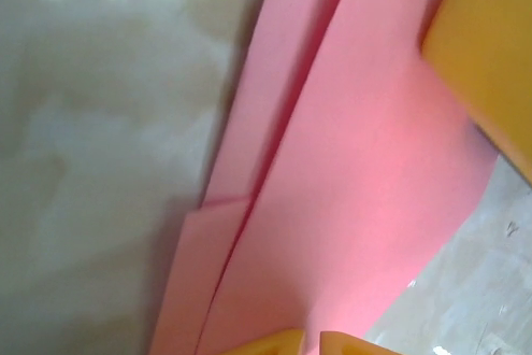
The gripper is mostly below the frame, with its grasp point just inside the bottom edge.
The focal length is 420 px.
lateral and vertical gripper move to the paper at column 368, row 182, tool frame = 1.2 cm right and 3.6 cm up
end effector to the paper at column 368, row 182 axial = 1.1 cm
